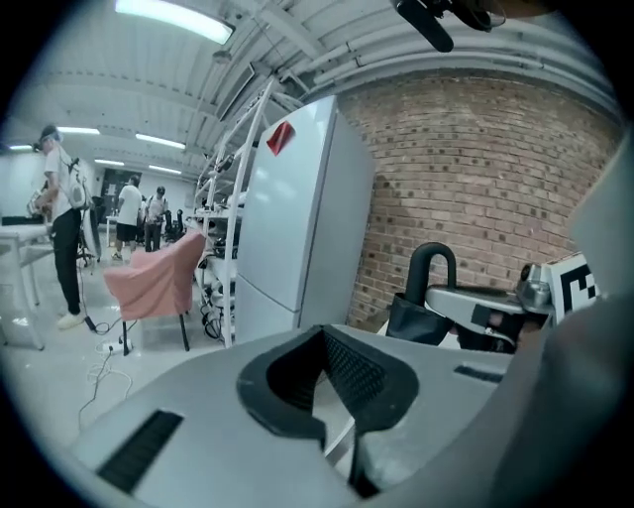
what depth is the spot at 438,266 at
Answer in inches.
27.5 in, roughly.
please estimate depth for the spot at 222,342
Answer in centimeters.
Maybe 99.2 cm.
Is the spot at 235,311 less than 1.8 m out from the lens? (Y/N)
Y.
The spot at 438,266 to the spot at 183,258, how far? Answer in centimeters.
Roughly 151.9 cm.
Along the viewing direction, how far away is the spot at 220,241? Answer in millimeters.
The depth is 1273 mm.
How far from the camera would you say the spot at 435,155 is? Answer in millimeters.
It's about 676 mm away.
